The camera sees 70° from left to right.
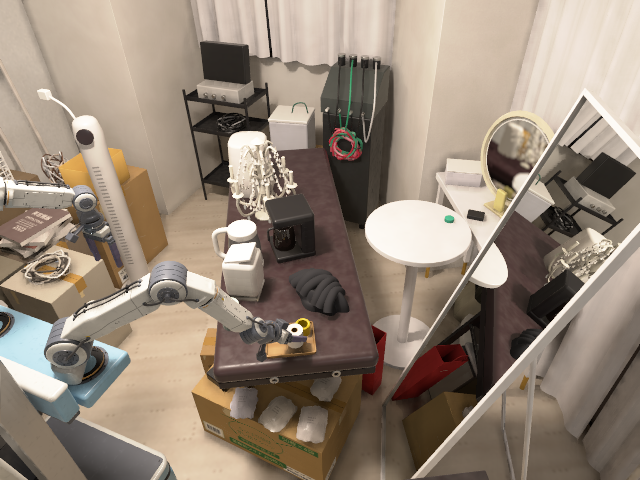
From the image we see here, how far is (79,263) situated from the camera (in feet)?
6.826

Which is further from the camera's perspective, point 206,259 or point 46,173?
point 206,259

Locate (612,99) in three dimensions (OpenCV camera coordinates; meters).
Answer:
(0.973, -0.467, 1.519)

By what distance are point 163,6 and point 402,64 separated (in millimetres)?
1492

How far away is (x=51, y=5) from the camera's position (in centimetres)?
255.6

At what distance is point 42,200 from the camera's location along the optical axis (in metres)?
1.276

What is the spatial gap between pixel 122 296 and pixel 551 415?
72.12 inches

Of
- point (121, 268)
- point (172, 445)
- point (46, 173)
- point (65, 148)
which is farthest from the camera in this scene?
point (65, 148)

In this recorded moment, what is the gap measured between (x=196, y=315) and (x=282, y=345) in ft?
3.539

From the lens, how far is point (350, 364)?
153.4 centimetres

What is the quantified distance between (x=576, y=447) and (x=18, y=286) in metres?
2.442

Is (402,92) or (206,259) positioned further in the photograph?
(206,259)

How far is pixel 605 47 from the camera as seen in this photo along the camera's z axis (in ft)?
5.016

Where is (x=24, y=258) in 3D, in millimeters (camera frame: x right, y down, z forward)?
(-1409, 88, 2179)

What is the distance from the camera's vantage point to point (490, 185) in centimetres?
200.8

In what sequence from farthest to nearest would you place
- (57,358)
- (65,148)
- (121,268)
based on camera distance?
1. (65,148)
2. (121,268)
3. (57,358)

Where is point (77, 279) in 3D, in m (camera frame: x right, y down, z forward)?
(-1.059, 0.173, 1.996)

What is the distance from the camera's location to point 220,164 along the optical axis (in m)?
3.452

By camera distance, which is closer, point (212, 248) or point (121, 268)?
point (121, 268)

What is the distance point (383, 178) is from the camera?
10.410ft

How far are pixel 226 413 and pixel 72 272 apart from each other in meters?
0.949

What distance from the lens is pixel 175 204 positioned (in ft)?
10.798

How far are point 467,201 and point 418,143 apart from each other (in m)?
0.424
